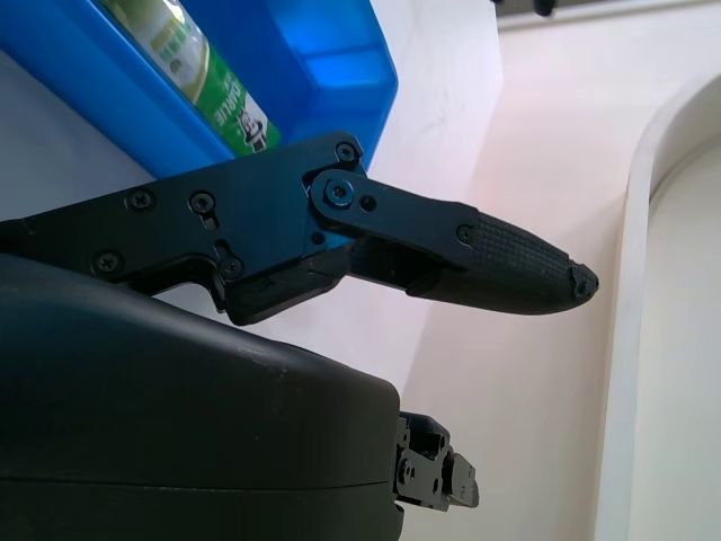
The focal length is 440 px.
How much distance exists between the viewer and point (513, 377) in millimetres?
926

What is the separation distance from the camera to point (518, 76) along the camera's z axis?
4.180 feet

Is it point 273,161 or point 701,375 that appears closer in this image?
point 273,161

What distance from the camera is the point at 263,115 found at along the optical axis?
276 mm

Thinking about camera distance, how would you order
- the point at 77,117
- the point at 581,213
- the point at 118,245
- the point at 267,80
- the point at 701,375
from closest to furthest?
the point at 118,245 → the point at 77,117 → the point at 267,80 → the point at 701,375 → the point at 581,213

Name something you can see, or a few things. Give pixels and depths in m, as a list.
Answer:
- green box (214, 80): 0.235 m

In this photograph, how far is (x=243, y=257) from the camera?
85mm

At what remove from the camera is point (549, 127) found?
3.812 ft

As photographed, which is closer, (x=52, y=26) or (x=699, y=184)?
(x=52, y=26)

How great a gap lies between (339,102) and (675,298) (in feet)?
2.875

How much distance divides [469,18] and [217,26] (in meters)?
0.559

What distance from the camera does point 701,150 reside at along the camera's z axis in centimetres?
103.6

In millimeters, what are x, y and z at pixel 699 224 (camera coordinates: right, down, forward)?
(721, -102, 960)

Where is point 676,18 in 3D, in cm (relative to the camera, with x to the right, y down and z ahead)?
(78.1, -64.4, 111.8)

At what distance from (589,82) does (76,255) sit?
4.443 feet

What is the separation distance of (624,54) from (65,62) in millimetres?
1349

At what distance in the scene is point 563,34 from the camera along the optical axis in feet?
4.156

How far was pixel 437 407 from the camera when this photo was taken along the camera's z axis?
0.957 m
